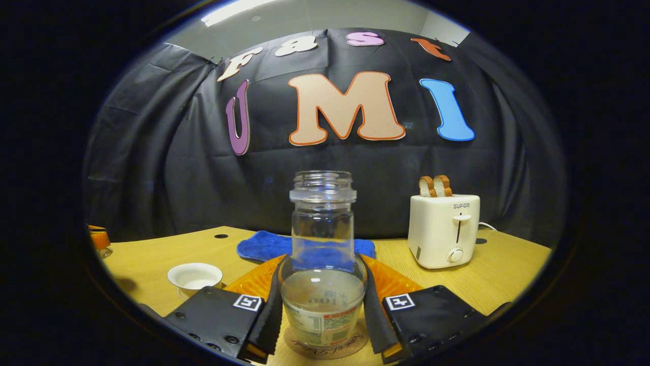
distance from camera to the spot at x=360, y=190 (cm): 51.1
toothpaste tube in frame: no
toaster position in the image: x=444, y=231
